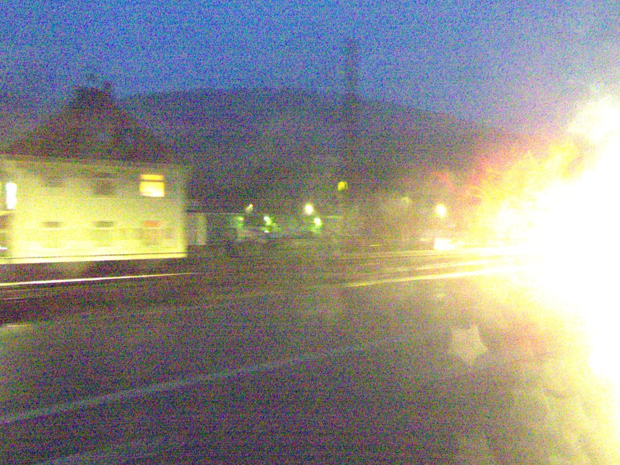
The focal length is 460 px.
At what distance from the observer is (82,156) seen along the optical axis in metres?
32.0

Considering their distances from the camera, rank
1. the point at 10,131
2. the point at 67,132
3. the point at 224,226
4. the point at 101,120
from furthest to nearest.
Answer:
1. the point at 224,226
2. the point at 101,120
3. the point at 67,132
4. the point at 10,131

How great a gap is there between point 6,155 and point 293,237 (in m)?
32.7

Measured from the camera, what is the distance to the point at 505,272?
14.5 m

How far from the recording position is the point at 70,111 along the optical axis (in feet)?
113

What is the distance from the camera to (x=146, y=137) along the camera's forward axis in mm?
36172

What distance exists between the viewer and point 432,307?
27.4 ft

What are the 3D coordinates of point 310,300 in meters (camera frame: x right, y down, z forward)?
(0.00, 1.25, 8.81)

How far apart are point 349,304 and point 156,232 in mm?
30651

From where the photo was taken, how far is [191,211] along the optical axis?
3889 cm

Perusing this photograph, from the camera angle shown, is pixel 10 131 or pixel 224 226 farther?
pixel 224 226

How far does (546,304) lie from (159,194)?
3162cm

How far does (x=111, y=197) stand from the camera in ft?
111

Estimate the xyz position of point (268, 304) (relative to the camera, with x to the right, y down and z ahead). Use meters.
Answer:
(-0.76, 1.24, 8.22)

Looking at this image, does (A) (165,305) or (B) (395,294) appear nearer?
(A) (165,305)

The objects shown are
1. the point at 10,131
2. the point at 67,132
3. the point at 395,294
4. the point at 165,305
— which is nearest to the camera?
the point at 165,305

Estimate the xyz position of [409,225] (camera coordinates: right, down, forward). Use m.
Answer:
(15.44, -0.98, 72.60)

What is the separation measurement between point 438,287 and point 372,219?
4577 cm

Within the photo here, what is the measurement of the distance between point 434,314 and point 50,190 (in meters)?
31.6

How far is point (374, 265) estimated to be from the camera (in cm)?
1347

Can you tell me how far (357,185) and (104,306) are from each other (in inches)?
586

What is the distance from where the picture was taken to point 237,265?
33.8ft

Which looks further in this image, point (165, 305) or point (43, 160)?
point (43, 160)
